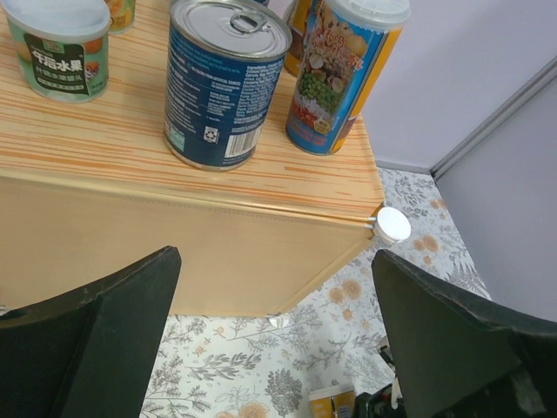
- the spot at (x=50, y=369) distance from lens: 7 centimeters
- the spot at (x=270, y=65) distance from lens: 23 centimeters
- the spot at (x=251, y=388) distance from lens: 49 centimeters
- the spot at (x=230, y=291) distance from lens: 43 centimeters
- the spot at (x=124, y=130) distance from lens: 28 centimeters
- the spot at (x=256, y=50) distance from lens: 22 centimeters
